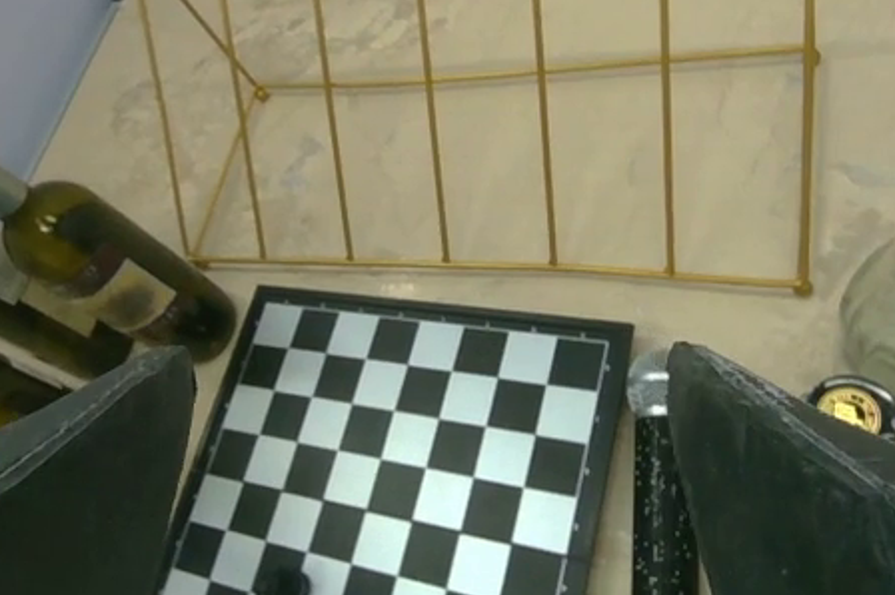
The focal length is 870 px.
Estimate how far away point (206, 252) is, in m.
0.794
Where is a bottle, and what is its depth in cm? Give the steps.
Pixel: (78, 244)
Edge pixels: (42, 282), (100, 198)
Span in pixels = sqrt((100 - 42)**2 + (282 - 198)**2) = 102 px
Actual span ~ 6.9 cm
Distance from the camera = focal length * actual span / span in pixels = 870 * 6.9 / 102 = 58.9 cm
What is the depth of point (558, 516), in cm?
54.6
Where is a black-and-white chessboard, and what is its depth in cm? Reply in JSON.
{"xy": [396, 474], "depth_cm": 59.9}
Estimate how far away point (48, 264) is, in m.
0.588
